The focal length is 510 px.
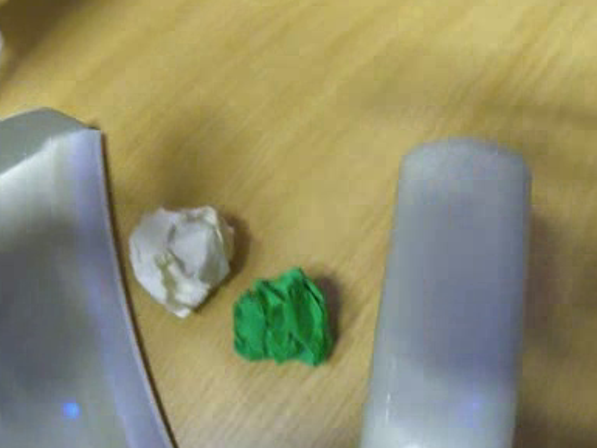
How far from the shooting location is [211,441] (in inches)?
6.52

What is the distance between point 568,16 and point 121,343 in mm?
292

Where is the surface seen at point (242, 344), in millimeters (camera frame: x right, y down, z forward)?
(-21, 49, 174)

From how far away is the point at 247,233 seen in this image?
0.655ft

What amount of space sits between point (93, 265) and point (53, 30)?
0.24 meters

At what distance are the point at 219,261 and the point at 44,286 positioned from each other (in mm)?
96

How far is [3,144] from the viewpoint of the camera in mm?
253

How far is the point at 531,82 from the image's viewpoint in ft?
0.68

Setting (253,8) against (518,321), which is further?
(253,8)

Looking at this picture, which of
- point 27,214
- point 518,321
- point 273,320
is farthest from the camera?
point 27,214

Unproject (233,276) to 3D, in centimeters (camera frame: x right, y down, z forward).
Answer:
(-2.6, 2.3, 19.3)

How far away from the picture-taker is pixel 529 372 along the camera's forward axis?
151 mm

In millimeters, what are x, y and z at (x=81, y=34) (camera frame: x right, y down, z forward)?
(-158, -152, 303)

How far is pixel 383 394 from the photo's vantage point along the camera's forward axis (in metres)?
0.10

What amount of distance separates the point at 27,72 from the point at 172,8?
0.374ft

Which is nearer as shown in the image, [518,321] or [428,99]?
[518,321]

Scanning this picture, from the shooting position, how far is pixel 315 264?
7.35 inches

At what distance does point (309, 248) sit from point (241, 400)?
0.229 feet

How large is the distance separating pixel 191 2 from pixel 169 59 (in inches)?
2.49

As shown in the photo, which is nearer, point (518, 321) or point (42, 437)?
point (518, 321)

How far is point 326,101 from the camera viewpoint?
0.22 m

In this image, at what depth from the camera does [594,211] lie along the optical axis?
172mm

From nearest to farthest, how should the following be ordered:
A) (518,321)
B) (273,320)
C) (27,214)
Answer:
(518,321) < (273,320) < (27,214)
